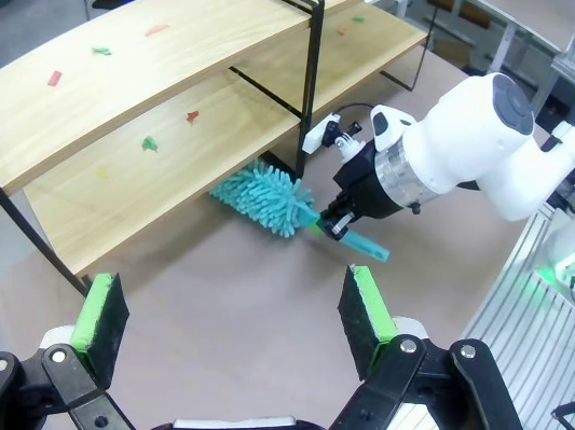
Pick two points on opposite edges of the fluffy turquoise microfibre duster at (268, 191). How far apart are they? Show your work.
Actual size ≈ 8.7 cm
Edge pixels: (252, 219), (280, 171)
Size in the image = √((280 − 252)² + (219 − 171)²) = 56 px
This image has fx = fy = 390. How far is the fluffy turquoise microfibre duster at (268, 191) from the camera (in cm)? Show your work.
Depth = focal length × actual size ÷ size in the image = 390 × 8.7 ÷ 56 = 60.6 cm
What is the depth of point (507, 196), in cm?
35.2
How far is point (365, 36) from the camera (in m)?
0.73
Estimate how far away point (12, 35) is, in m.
2.62
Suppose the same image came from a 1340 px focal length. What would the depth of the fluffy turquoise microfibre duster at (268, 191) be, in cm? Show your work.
Depth = focal length × actual size ÷ size in the image = 1340 × 8.7 ÷ 56 = 208.2 cm
